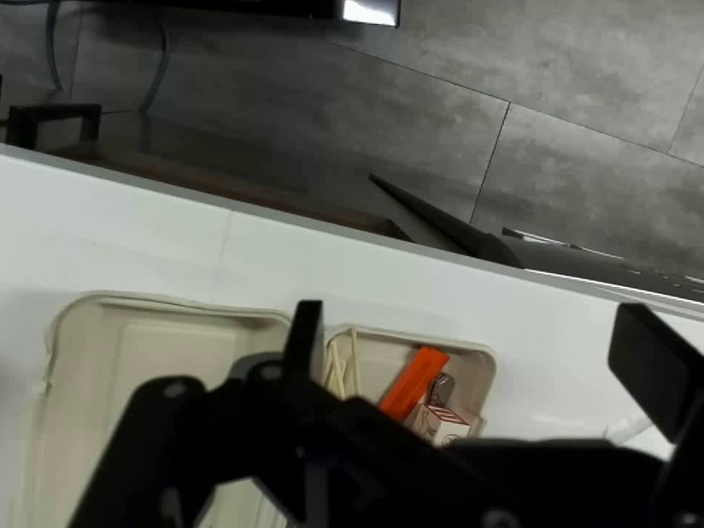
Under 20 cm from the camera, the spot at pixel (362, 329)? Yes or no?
no
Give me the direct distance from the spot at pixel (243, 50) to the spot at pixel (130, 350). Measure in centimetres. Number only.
94.1
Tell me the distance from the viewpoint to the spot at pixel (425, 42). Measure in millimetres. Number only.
1197
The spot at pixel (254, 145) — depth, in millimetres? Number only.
1212
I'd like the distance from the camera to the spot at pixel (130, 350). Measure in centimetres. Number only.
37.9
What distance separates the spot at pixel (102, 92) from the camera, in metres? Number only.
1.154
